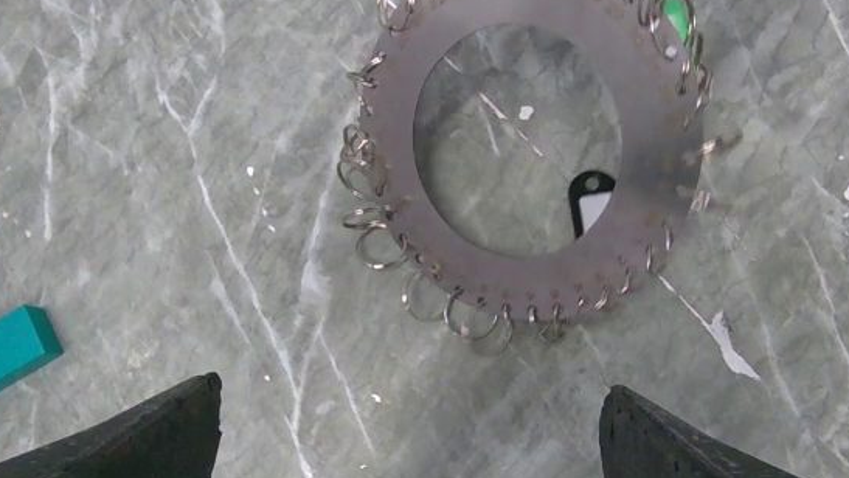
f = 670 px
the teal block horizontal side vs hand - left
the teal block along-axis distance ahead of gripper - 95 millimetres
